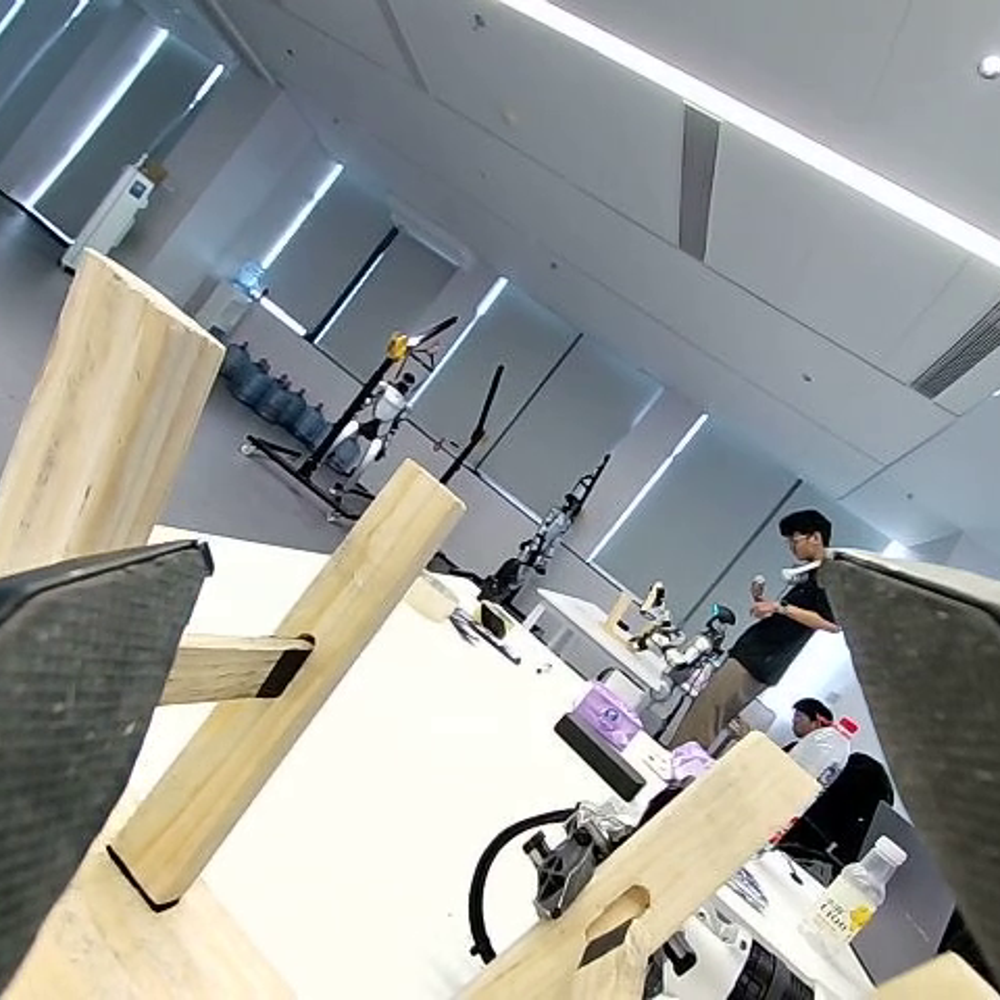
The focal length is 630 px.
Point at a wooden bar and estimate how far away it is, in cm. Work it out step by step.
Position in the image: (232, 755)
Endpoints: (135, 884), (438, 486)
Span in pixels = √((438 − 135)² + (884 − 486)²) = 500 px
Physical span ≈ 21.9 cm
Depth = focal length × physical span / span in pixels = 630 × 21.9 / 500 = 27.6 cm
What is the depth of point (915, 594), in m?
0.073
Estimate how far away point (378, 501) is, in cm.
29.3
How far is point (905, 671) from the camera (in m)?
0.075
